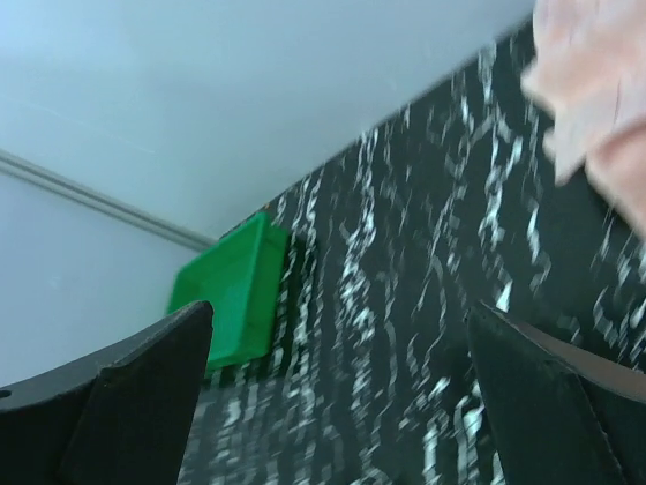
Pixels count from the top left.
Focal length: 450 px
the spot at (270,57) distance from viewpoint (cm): 62.4
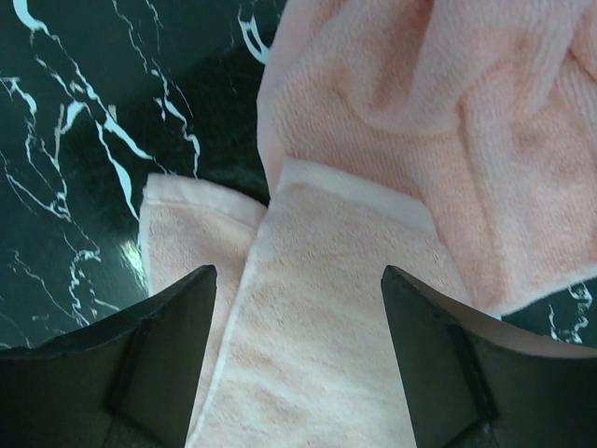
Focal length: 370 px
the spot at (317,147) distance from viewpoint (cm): 18.0
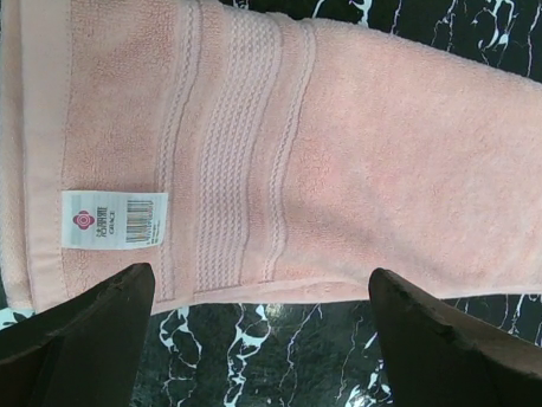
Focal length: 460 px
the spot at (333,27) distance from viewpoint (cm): 24.8
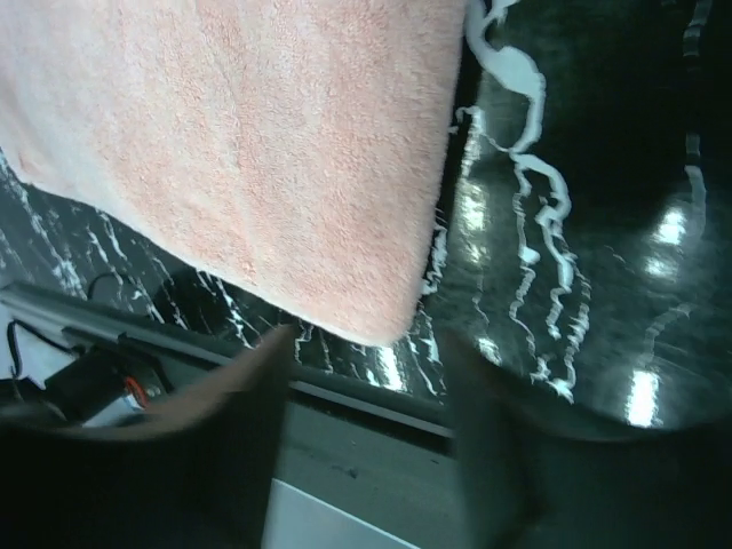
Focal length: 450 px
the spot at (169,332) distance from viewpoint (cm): 40.3
